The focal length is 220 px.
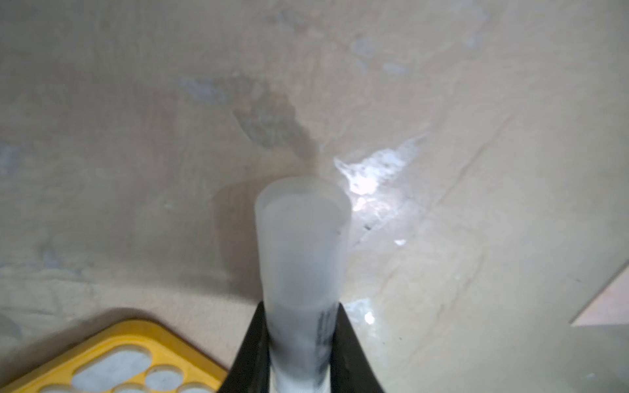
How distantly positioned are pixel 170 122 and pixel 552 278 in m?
0.18

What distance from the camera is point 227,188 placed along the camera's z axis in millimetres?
71

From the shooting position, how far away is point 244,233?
0.08 meters

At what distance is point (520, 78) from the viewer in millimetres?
64

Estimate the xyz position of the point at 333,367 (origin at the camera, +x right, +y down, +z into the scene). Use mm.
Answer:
(11, 58, 77)

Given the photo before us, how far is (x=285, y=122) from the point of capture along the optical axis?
64 mm

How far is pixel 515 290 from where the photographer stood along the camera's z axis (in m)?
0.11

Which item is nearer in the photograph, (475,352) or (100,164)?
(100,164)

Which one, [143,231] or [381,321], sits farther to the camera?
[381,321]

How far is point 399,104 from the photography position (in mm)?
64

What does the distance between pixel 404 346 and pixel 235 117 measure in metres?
0.15

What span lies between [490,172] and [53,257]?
158 mm

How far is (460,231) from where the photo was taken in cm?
9.0

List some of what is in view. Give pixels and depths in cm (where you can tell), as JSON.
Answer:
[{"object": "white glue stick", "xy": [303, 238]}, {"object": "yellow calculator", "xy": [112, 360], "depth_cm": 9.0}]

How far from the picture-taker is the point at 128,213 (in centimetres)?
7.2

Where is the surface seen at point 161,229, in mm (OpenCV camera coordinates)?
(-48, 13, 76)

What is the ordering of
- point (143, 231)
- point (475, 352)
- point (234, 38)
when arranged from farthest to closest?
point (475, 352)
point (143, 231)
point (234, 38)

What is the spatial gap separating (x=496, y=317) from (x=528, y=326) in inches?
1.06
